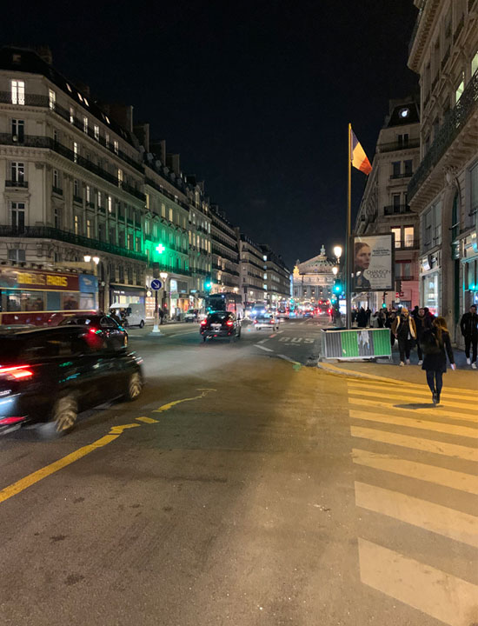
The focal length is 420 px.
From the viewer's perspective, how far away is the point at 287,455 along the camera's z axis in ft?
18.7

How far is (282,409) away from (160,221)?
56787mm

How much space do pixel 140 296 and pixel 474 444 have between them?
50685 mm

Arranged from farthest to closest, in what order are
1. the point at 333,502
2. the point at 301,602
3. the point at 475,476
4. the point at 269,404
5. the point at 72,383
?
1. the point at 269,404
2. the point at 72,383
3. the point at 475,476
4. the point at 333,502
5. the point at 301,602

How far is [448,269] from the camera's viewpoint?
21250mm

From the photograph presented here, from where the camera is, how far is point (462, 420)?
7590mm

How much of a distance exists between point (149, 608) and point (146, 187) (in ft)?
192

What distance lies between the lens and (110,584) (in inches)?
117

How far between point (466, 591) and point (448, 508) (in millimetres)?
1343

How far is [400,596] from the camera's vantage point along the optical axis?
291 cm

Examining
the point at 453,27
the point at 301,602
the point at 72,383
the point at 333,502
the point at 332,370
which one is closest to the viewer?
the point at 301,602

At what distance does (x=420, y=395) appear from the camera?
9891 mm

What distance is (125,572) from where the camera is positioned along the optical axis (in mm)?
3111

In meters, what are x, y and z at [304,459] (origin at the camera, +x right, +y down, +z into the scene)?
(0.86, 1.91, 5.55)

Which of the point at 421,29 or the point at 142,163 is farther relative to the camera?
the point at 142,163

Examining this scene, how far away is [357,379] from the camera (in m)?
12.4

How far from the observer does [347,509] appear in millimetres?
4148

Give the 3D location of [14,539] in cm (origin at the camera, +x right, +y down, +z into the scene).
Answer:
(-187, 189, 354)

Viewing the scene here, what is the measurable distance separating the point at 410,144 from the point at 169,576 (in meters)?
49.7

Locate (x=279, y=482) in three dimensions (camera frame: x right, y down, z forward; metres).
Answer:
(0.45, 1.90, 4.76)

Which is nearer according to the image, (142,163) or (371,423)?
(371,423)

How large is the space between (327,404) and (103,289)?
40.0 metres

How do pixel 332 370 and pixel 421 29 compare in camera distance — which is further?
pixel 421 29
